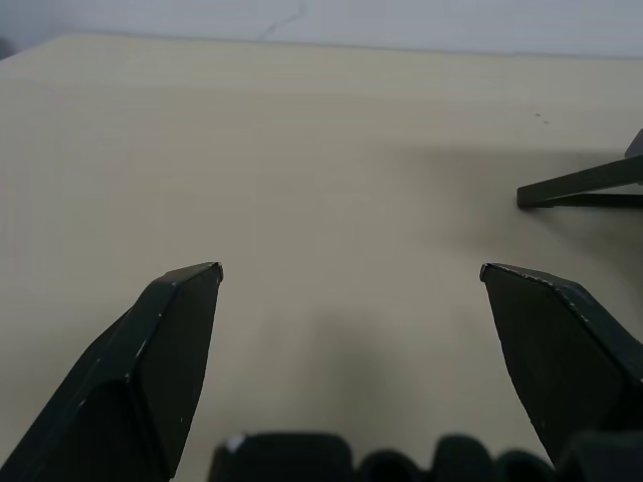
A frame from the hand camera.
lens-to-point [387, 406] distance (inches) ... 4.4
depth to point [145, 338] (inches) ... 2.5
point [308, 325] range from camera (inches) ... 5.4
depth of point [363, 324] (inches) ... 5.4
